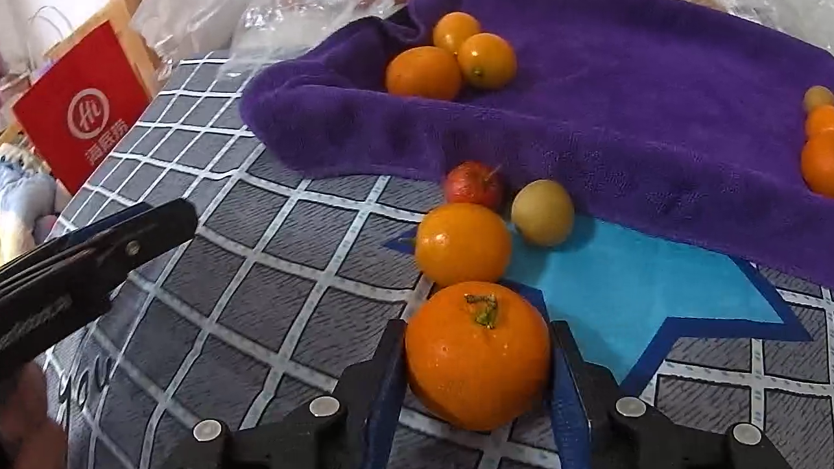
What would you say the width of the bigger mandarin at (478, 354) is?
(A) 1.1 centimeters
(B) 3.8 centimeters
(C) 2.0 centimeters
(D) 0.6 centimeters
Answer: (B)
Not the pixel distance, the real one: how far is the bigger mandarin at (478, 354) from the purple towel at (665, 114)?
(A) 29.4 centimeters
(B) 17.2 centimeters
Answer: (B)
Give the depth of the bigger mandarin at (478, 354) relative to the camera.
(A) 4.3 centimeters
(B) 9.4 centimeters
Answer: (B)
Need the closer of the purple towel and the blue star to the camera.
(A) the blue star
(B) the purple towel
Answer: (A)
